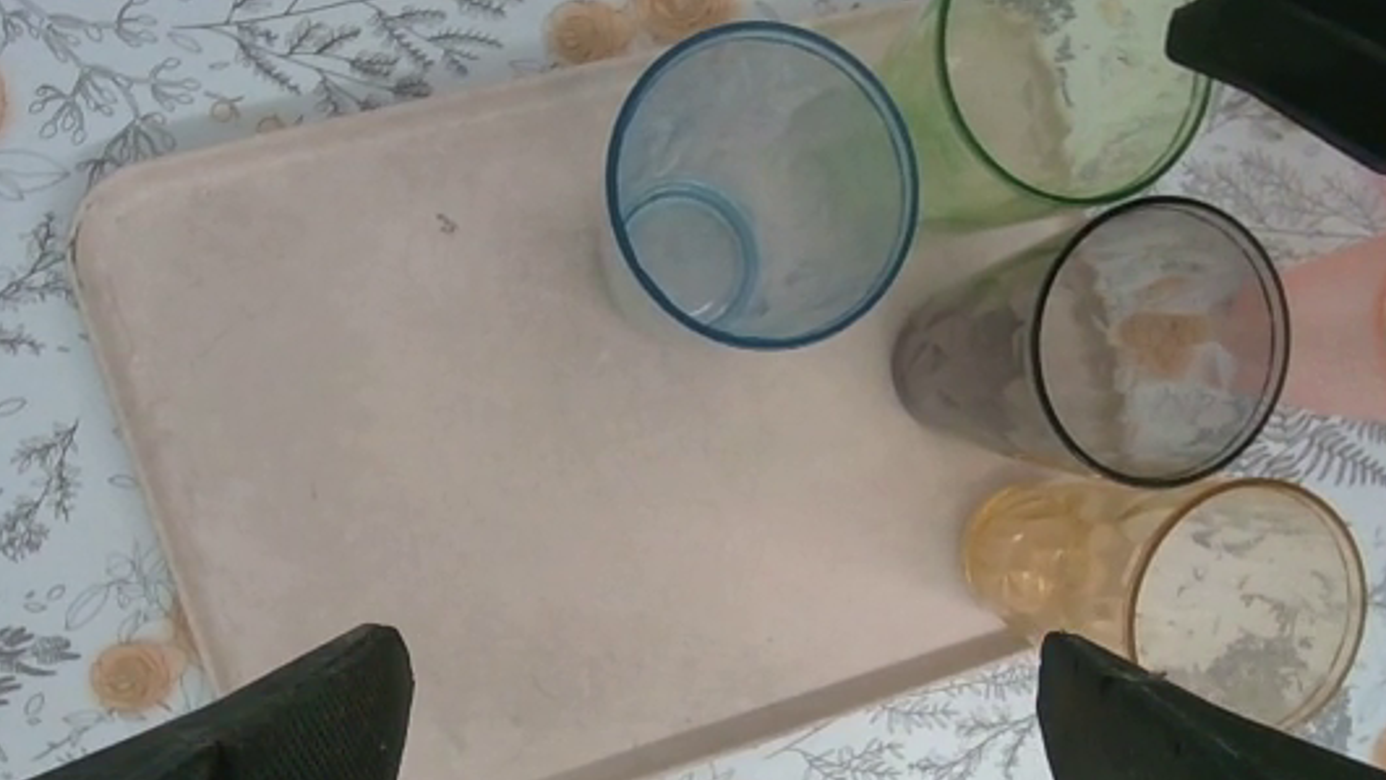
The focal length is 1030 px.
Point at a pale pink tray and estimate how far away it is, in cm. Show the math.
Pixel: (648, 551)
Edge pixels: (503, 87), (712, 751)
Span in the image = sqrt((712 - 503)**2 + (751 - 87)**2) = 696 px
True span ~ 27.1 cm
Distance = focal length * true span / span in the image = 1030 * 27.1 / 696 = 40.1 cm
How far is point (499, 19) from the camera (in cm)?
38.1
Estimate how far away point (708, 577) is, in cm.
41.5
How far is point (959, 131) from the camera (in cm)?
27.2
